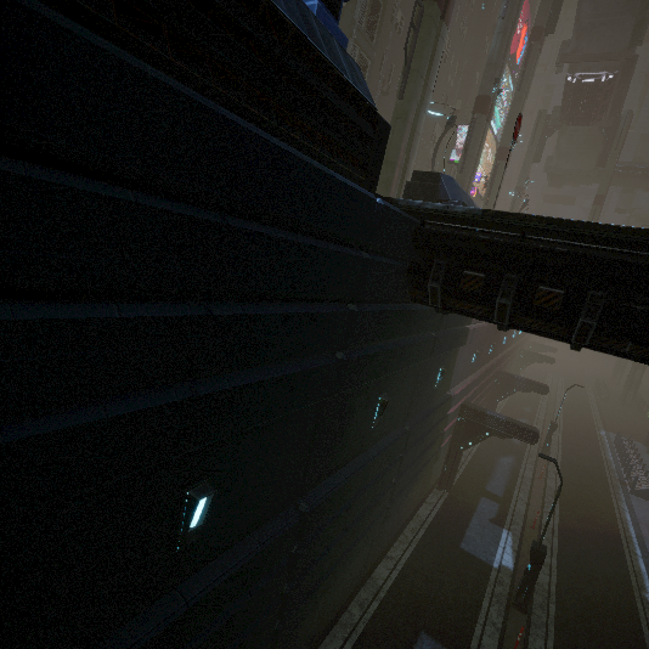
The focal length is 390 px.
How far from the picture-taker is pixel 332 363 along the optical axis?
22.1ft

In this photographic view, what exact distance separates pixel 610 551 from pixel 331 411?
1996 centimetres

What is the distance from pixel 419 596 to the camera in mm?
13857

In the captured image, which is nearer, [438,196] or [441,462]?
[438,196]

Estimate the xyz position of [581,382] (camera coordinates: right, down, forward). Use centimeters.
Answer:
(3954, 885, 6143)

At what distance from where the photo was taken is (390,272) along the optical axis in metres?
7.76

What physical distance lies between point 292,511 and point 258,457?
2.17m

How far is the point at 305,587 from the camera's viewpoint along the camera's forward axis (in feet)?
28.8

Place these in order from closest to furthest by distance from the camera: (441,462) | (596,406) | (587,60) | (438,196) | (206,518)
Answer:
(206,518), (438,196), (441,462), (587,60), (596,406)

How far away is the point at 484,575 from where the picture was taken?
1561cm

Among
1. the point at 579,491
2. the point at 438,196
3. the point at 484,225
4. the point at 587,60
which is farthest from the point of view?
the point at 587,60

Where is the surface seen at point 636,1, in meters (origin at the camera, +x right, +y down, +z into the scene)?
(23.81, -24.71, 30.14)

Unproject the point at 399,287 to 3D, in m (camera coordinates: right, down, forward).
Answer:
(1.59, -0.80, 8.36)

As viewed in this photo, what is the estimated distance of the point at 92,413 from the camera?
3.31 m

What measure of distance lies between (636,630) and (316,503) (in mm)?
15327

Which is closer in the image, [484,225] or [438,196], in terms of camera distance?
[484,225]

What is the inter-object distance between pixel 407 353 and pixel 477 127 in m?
20.6

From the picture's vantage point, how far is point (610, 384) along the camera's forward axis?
6451 centimetres

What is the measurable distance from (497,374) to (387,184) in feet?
66.6

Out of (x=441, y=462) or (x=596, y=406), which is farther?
(x=596, y=406)

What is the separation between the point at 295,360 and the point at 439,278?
365cm

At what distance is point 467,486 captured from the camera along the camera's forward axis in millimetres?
22027

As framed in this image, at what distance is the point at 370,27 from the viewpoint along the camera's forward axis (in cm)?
2116
